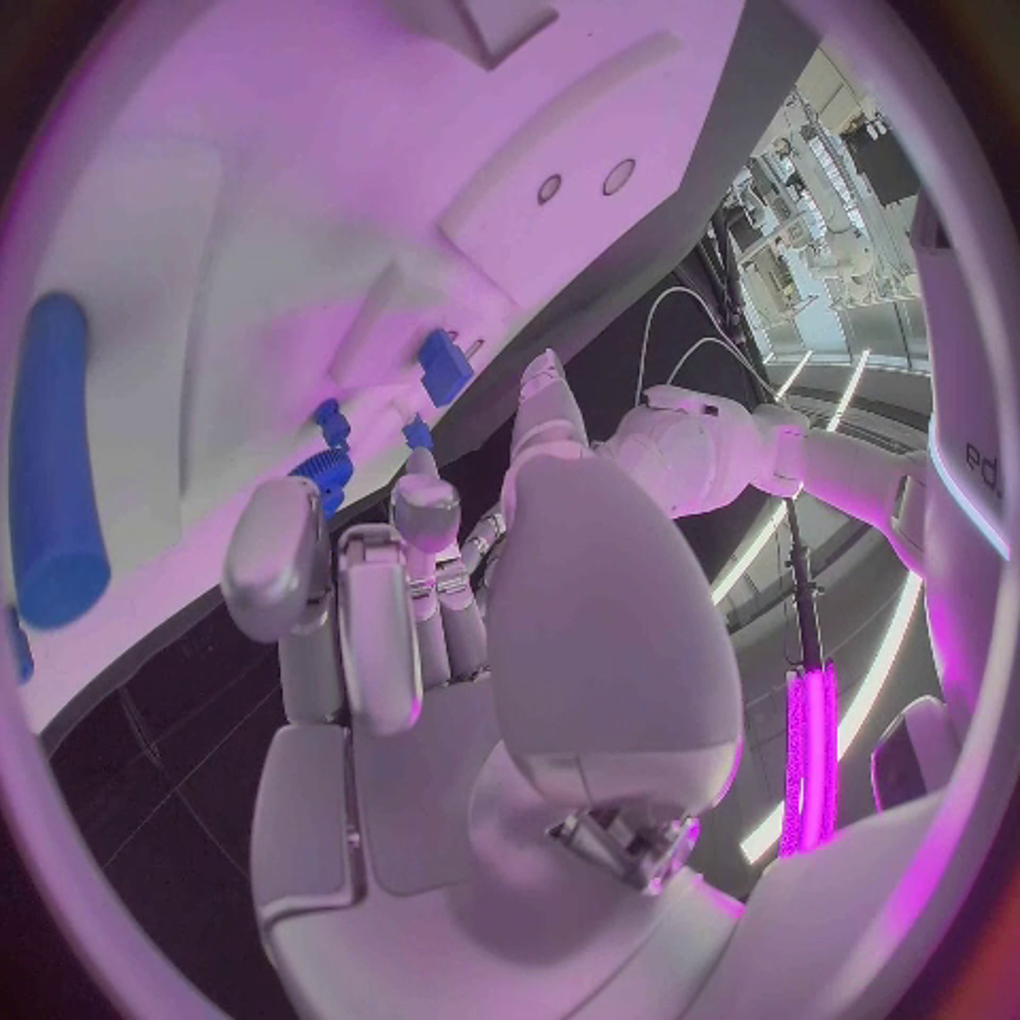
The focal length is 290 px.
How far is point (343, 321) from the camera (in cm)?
9.0
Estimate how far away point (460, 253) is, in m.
0.103
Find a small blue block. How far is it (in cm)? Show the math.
Pixel: (445, 366)
Edges: (423, 376), (463, 356)
Apparent span = sqrt((463 - 423)^2 + (376 - 356)^2) = 45 px
Actual span: about 2.1 cm
Depth = focal length * actual span / apparent span = 290 * 2.1 / 45 = 13.5 cm
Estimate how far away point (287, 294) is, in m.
0.062
